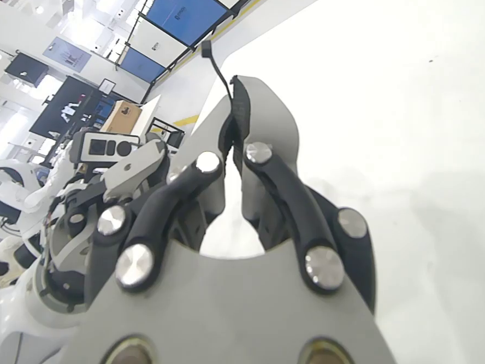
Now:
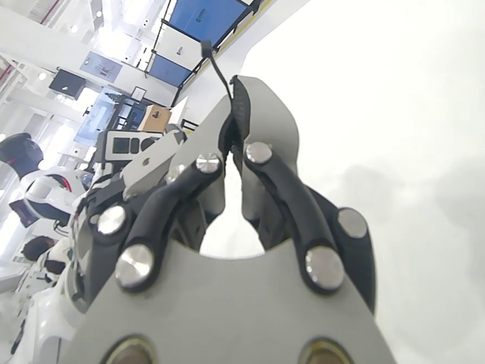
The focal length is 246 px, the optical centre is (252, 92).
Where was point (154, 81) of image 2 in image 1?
[125, 74]
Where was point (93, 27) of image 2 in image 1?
[61, 11]
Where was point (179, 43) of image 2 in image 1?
[156, 38]
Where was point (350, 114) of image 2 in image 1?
[311, 131]
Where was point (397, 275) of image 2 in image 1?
hidden
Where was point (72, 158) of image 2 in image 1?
[25, 149]
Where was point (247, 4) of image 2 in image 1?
[228, 7]
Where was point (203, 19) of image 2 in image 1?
[182, 17]
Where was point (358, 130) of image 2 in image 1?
[316, 146]
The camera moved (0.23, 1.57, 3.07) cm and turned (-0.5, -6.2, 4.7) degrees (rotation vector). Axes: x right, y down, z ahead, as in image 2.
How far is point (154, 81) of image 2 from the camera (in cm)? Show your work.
Match in image 1: (125, 74)
Lens distortion: small
With the camera's turn undone = (125, 74) rotated by (0.5, 6.2, -4.7) degrees = (156, 82)
Parallax in x = 156 − 154 = 2 px, too small to triangulate
Estimated depth ≈ 464.8 cm
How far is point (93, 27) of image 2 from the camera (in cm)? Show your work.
Match in image 1: (61, 11)
Lens distortion: small
With the camera's turn undone = (61, 11) rotated by (0.5, 6.2, -4.7) degrees = (95, 28)
Parallax in x = 95 − 93 = 2 px, too small to triangulate
Estimated depth ≈ 517.9 cm
